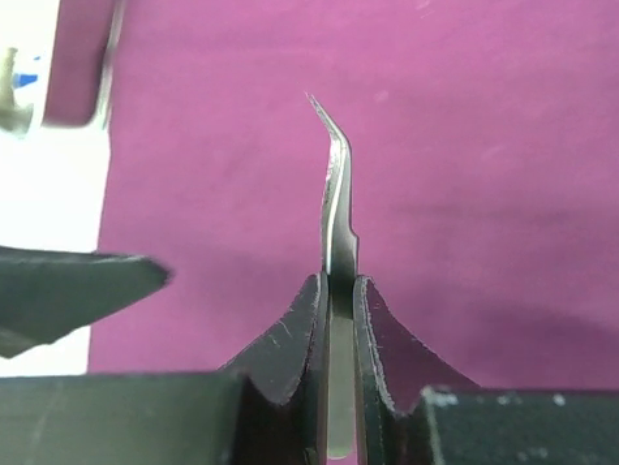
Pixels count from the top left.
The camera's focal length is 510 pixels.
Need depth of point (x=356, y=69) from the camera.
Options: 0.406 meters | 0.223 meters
0.223 meters
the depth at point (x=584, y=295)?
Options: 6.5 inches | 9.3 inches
6.5 inches
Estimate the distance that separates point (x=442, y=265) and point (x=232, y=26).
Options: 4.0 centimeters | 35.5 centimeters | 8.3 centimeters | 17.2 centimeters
17.2 centimeters
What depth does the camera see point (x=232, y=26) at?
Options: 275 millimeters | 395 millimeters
275 millimeters
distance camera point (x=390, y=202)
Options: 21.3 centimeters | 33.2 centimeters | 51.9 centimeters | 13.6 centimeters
21.3 centimeters
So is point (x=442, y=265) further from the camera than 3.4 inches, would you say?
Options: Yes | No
Yes
